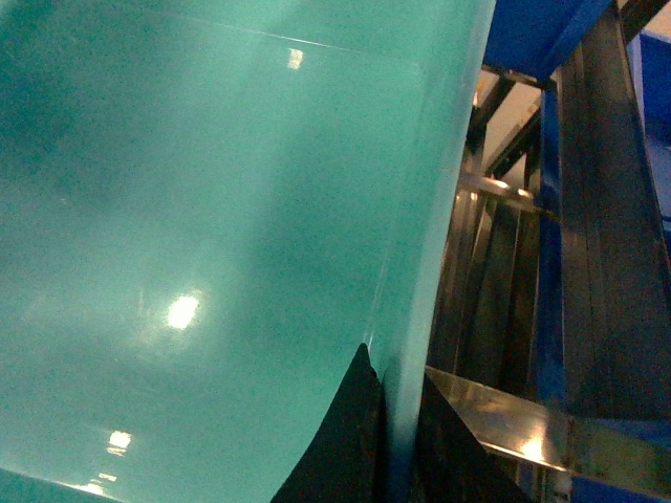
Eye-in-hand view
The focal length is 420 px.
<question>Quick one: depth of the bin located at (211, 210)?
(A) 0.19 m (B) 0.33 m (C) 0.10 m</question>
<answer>A</answer>
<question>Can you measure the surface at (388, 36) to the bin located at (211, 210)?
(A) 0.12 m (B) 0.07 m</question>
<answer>A</answer>
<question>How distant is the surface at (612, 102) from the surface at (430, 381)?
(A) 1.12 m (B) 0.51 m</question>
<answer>B</answer>
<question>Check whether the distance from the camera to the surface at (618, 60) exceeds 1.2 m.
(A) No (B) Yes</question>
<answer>A</answer>
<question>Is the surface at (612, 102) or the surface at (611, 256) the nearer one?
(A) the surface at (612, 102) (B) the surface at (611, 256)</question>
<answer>B</answer>
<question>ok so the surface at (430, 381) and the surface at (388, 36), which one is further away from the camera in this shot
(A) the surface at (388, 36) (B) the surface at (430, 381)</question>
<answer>A</answer>
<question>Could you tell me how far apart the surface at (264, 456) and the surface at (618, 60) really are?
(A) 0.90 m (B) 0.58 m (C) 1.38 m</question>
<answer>B</answer>
